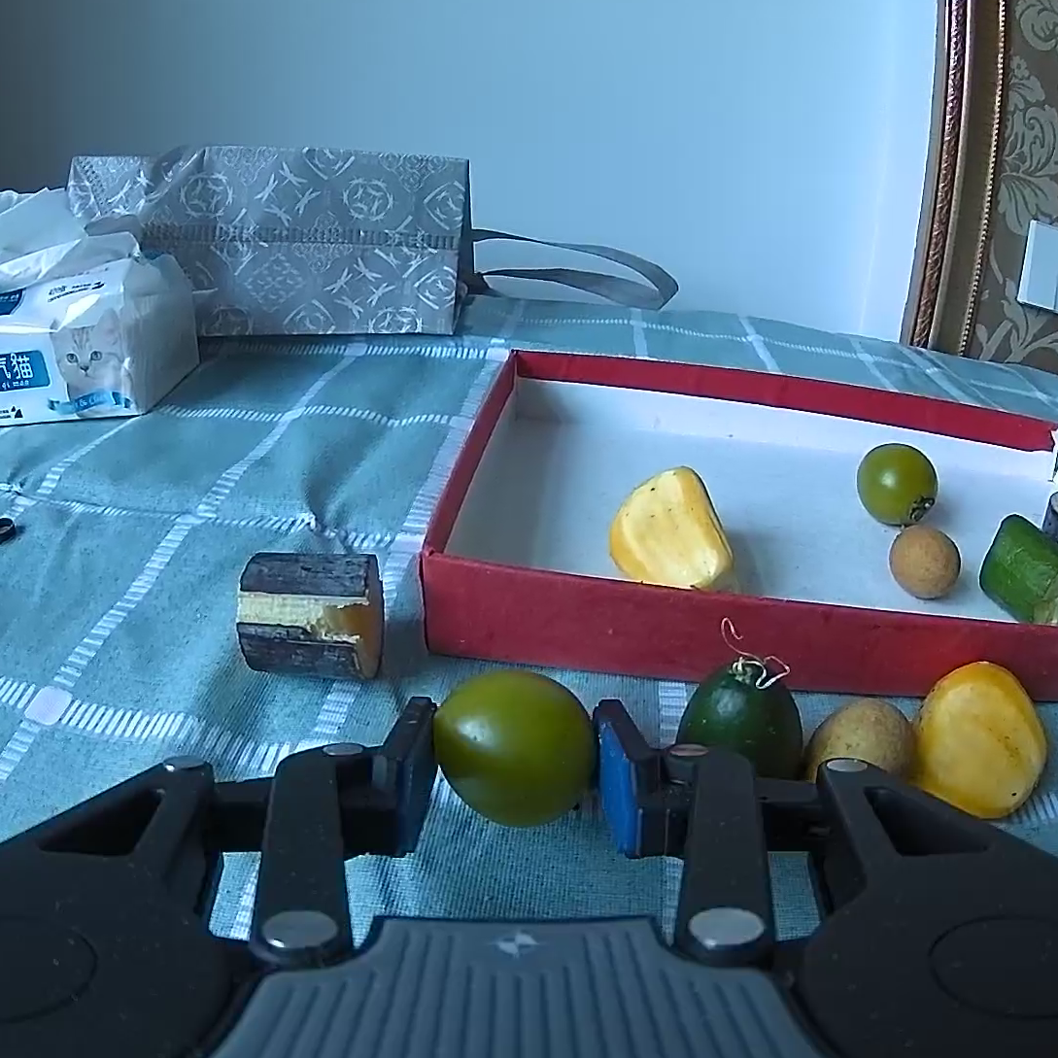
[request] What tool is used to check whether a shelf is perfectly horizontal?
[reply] A spirit level
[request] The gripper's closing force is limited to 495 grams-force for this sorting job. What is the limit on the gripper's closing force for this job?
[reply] The closing force is limited to 495 grams-force.
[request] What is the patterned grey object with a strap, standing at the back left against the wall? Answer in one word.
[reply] Bag
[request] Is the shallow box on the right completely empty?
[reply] No, there are several pieces of produce in it.
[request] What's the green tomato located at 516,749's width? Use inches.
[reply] The width across the green tomato located at 516,749 works out to 1.2 inches.
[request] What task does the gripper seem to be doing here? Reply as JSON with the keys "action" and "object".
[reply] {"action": "picking up or moving", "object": "round green fruit or vegetable"}
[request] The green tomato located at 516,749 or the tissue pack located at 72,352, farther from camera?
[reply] As for the green tomato located at 516,749 and the tissue pack located at 72,352, the farther away is the tissue pack.
